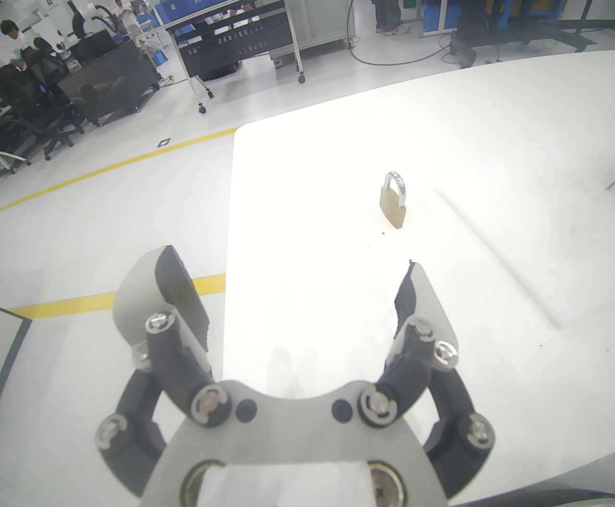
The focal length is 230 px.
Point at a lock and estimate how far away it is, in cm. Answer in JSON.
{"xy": [394, 200], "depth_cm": 26.0}
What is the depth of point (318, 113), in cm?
46.0
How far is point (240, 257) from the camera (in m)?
0.303
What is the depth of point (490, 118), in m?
0.347
